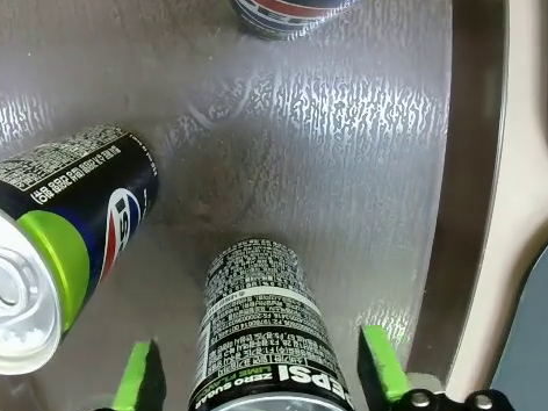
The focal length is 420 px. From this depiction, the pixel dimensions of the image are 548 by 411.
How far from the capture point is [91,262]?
0.340ft

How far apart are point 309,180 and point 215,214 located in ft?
0.16

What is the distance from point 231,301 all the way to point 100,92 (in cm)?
11.6

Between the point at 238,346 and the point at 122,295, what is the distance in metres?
0.12

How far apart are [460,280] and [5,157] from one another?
250 millimetres

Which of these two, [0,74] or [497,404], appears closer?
[497,404]

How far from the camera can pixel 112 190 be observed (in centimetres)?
13.1

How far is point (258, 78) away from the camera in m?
0.19

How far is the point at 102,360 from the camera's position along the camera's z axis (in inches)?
9.04

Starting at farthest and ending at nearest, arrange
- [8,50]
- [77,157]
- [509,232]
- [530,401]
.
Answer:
[530,401] → [509,232] → [8,50] → [77,157]

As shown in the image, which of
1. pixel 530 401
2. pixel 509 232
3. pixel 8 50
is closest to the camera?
pixel 8 50

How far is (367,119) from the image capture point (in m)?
0.20

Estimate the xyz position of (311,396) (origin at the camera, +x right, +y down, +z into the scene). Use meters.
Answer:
(0.010, 0.047, 0.096)

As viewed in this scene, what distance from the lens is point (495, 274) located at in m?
0.23

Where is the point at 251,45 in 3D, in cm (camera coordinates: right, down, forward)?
(-1.0, -7.3, 18.1)

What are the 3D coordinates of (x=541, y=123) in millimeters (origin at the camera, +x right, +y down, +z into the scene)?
(154, -49, 205)

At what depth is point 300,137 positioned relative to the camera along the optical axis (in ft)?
0.65

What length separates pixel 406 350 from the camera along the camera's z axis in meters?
0.24

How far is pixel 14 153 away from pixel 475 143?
0.23 metres

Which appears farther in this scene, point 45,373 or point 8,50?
point 45,373

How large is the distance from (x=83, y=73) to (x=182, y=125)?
0.06 m

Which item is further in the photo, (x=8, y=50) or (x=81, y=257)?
(x=8, y=50)

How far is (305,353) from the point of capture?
113 mm
